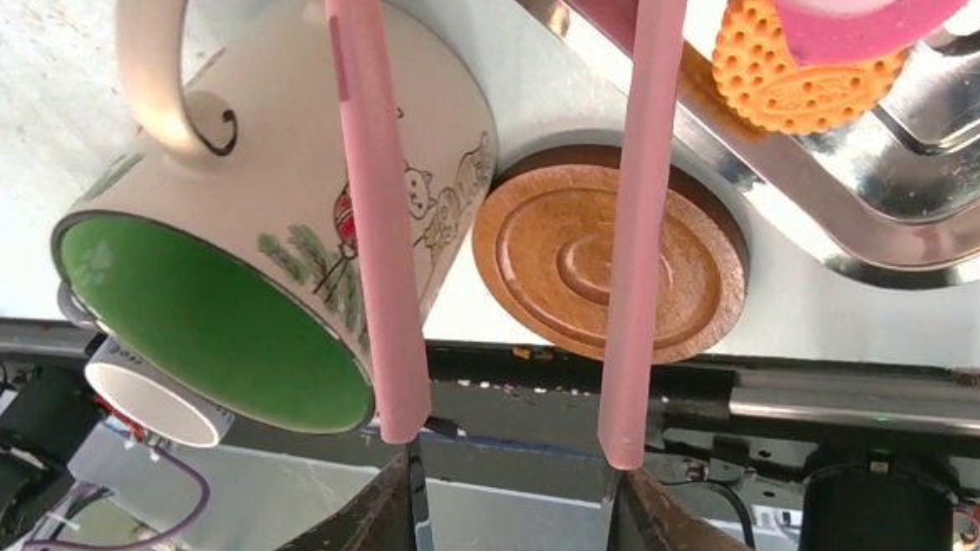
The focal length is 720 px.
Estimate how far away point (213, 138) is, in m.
0.175
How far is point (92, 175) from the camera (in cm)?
36.0
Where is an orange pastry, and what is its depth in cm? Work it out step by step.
Pixel: (793, 99)
Edges: (721, 32), (871, 107)
Span in the image = sqrt((871 - 721)^2 + (107 - 32)^2) = 168 px
Actual span: about 4.6 cm
Depth = focal length * actual span / span in the image = 720 * 4.6 / 168 = 19.7 cm
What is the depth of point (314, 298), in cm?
18.2
